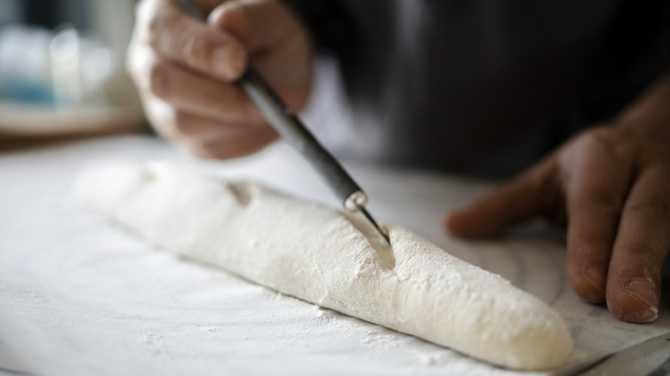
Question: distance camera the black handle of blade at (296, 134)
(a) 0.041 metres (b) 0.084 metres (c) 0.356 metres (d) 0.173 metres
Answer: c

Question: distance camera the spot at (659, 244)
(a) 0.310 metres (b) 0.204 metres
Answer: a

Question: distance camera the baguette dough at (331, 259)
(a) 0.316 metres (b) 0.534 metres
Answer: a

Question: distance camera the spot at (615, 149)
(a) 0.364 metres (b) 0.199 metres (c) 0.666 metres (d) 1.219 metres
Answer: a

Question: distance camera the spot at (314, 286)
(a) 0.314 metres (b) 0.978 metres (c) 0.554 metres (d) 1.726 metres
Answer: a

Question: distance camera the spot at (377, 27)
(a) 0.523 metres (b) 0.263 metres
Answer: a

